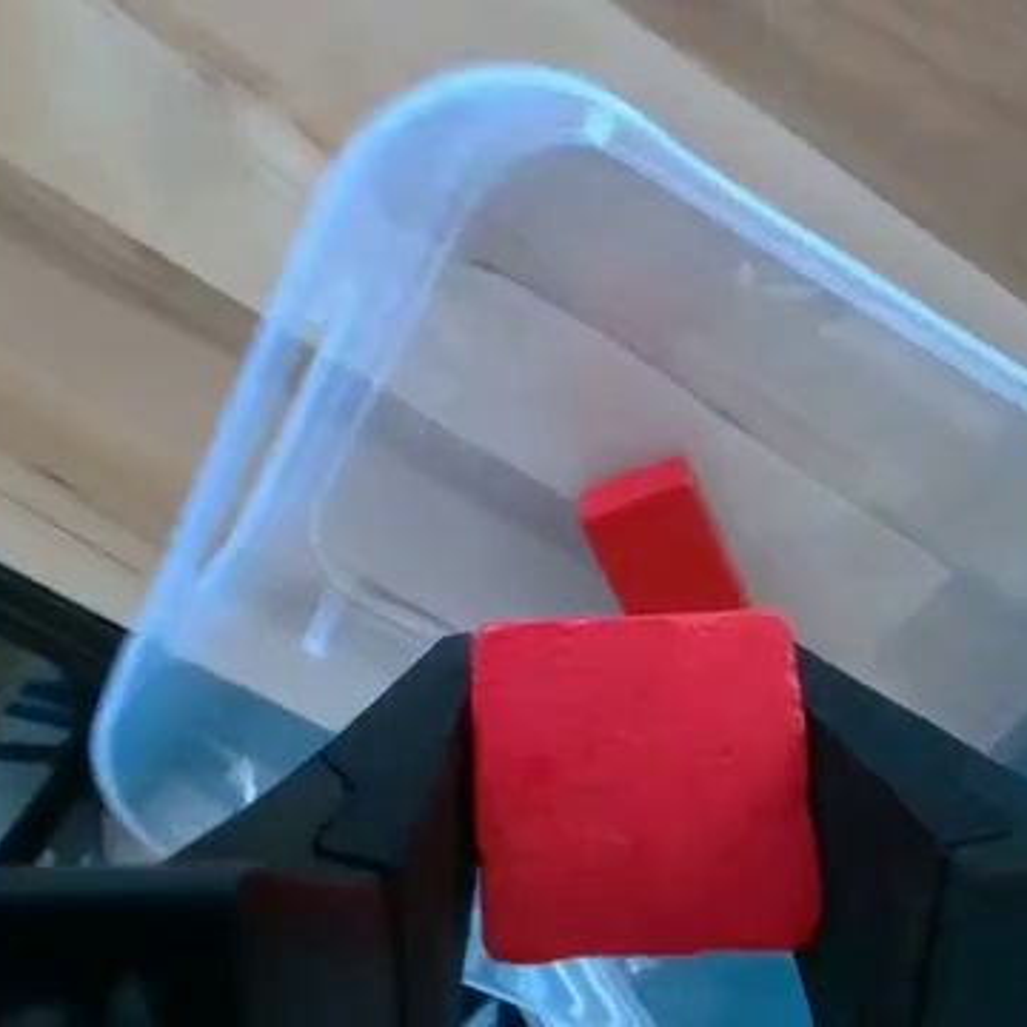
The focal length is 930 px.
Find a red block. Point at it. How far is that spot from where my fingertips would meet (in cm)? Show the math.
Where the fingertips would meet: at (616, 674), depth ≈ 10.9 cm
Red block: at (640, 777), depth ≈ 8.3 cm
Ahead = object depth - fingertip depth = 8.3 - 10.9 = -2.6 cm
Right of the fingertips ≈ 0.0 cm
Down from the fingertips ≈ 0.5 cm
Distance = sqrt(ahead^2 + right^2 + down^2) = sqrt((-2.6)^2 + 0.0^2 + 0.5^2) = 2.6 cm
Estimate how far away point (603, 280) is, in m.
0.188
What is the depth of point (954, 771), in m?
0.071
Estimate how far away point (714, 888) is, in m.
0.081
